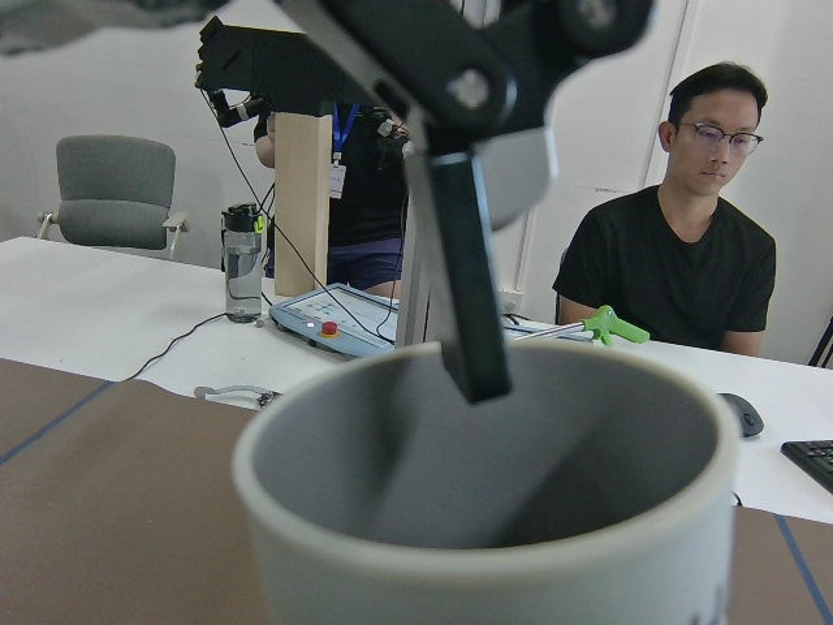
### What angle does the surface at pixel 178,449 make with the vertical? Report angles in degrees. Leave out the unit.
90

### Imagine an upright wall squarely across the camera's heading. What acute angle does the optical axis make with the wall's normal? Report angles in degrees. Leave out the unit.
23

